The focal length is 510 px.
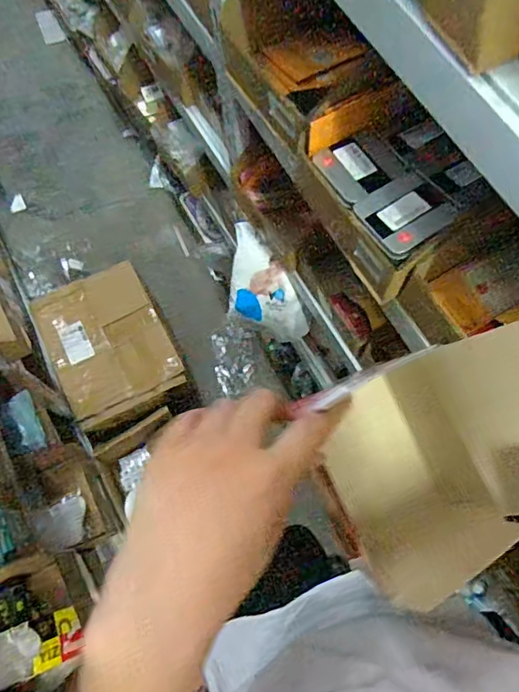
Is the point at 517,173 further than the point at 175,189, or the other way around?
the point at 175,189

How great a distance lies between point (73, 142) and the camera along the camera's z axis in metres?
2.213

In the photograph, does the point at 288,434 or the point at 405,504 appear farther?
the point at 405,504

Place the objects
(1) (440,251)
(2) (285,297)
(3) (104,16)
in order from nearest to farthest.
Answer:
(1) (440,251) → (2) (285,297) → (3) (104,16)

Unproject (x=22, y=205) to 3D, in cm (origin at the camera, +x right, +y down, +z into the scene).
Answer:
(-95.1, -56.5, 209.0)

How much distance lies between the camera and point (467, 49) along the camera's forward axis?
1.102ft

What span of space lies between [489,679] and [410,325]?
364 millimetres

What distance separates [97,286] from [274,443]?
1452 mm

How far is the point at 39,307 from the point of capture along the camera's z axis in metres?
1.599

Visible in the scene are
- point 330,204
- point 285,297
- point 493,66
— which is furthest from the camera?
point 285,297

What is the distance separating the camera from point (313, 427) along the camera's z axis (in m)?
0.309

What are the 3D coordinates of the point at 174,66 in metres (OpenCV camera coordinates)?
(-0.177, -0.582, 1.070)

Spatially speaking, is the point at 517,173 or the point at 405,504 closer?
the point at 517,173

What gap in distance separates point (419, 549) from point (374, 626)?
0.235 ft

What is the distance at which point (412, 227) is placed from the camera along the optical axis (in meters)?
0.535

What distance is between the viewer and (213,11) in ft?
2.317

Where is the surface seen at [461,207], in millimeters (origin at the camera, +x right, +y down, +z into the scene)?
(211, -145, 525)

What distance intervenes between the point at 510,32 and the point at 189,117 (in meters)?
0.900

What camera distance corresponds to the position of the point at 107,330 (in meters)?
1.619

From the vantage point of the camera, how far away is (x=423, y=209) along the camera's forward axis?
0.540 meters

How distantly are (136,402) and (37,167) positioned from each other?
1.190 meters

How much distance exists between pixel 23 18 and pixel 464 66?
2.434 metres

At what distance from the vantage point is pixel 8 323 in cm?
126.1
